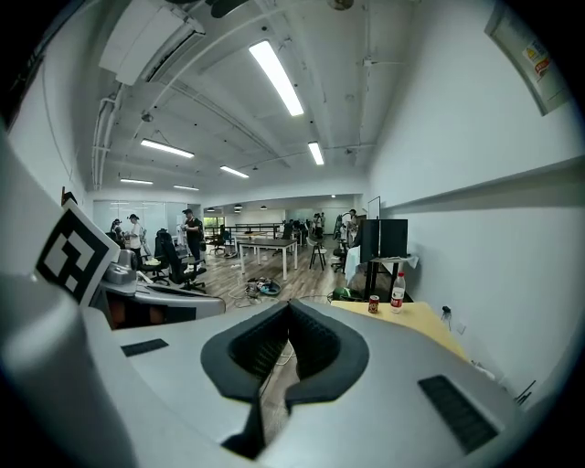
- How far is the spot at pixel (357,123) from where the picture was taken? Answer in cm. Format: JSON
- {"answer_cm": 235.8}
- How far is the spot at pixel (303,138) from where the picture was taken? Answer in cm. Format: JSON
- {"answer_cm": 326.8}
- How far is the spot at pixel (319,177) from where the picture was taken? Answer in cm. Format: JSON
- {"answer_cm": 477.9}
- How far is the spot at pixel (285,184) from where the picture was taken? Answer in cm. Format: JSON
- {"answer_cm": 516.2}
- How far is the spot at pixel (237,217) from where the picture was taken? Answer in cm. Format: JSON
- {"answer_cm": 579.8}
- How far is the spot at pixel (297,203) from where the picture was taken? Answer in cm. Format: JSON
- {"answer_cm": 557.9}
